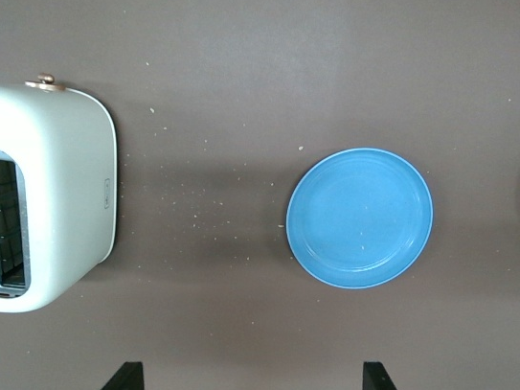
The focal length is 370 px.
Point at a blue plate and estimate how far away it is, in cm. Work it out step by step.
Location: (358, 224)
Edge pixels: (287, 217), (432, 217)
Apparent span = 432 - 287 = 145 px
Real span ≈ 19.8 cm
Depth = focal length · real span / apparent span = 370 · 19.8 / 145 = 50.5 cm
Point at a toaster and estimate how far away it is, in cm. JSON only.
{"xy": [43, 150], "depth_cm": 33.3}
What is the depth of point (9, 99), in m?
0.32
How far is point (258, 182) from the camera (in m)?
0.51
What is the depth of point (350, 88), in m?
0.47
